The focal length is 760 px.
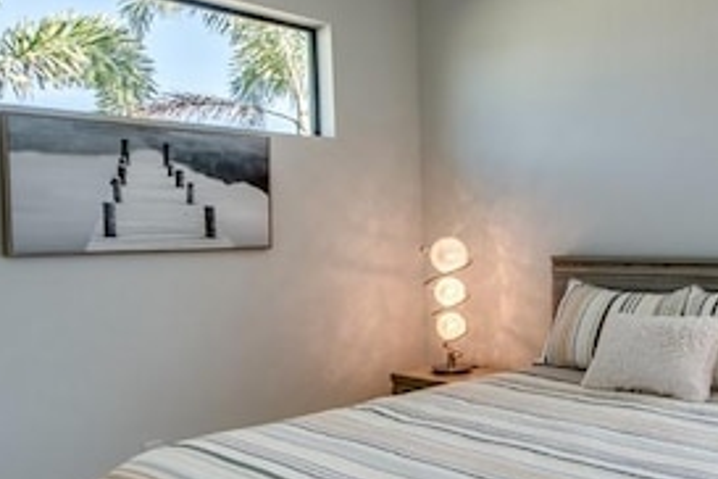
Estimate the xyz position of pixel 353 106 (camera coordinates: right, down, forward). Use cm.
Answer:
(0, -70, 415)

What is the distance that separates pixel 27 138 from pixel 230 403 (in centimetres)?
140

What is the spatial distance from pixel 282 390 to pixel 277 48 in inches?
66.4

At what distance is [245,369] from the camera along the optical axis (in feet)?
12.4

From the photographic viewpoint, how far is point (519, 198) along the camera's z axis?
3.89 meters

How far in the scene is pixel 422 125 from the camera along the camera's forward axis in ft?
14.5

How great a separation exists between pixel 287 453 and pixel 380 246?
2225 mm

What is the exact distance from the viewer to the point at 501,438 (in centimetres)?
213

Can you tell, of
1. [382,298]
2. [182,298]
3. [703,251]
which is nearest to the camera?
[703,251]

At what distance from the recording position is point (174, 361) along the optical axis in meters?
3.59

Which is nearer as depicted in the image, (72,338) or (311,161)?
(72,338)

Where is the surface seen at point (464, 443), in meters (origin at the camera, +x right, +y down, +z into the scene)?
(0.30, 0.57, 2.11)

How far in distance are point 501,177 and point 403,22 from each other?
1099mm

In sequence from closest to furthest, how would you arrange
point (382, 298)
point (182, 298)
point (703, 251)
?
point (703, 251), point (182, 298), point (382, 298)

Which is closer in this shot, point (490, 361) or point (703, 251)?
point (703, 251)

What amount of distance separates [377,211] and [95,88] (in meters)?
1.46

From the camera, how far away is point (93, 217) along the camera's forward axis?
11.0 ft

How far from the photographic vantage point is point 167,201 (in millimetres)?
3539

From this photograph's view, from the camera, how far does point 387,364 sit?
4.29m

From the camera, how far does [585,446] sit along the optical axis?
199 centimetres

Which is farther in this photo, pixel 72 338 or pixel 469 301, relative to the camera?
pixel 469 301

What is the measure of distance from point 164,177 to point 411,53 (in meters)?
1.63

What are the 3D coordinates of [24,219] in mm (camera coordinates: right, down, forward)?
(-1183, -68, 3195)
